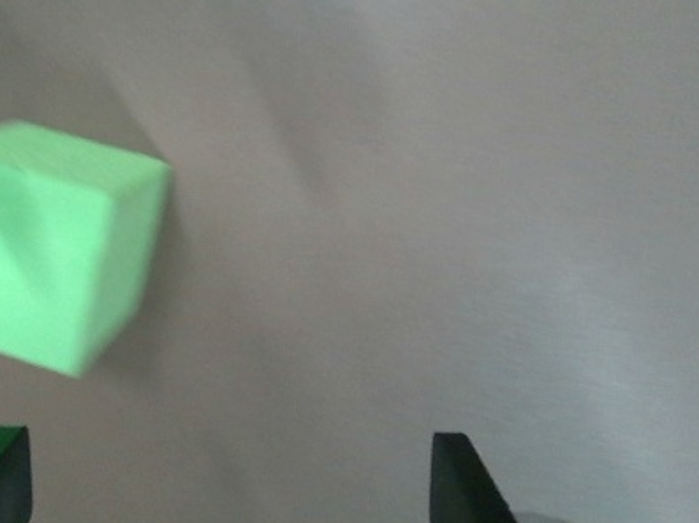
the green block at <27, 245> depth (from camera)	19.4 cm.
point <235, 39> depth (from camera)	23.4 cm.
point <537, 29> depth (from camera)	23.1 cm.
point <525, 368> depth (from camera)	26.6 cm.
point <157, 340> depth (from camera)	26.7 cm.
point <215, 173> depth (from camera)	24.8 cm.
